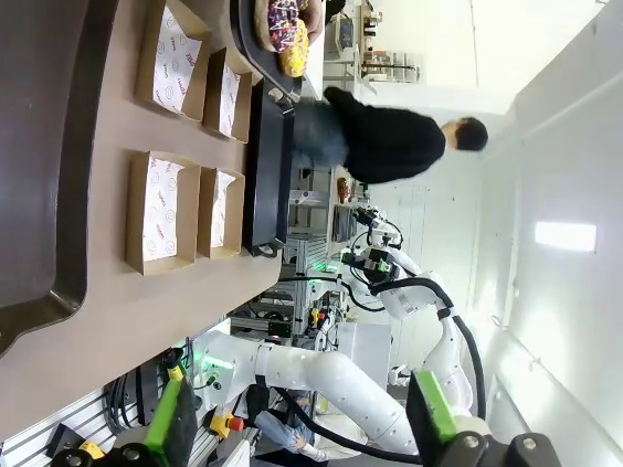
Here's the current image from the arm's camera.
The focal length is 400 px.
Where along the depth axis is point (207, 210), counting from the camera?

60.2 centimeters

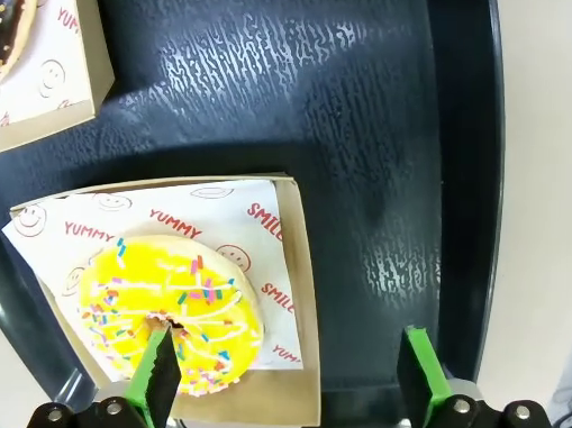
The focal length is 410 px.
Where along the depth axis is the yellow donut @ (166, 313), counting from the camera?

17.2 centimeters

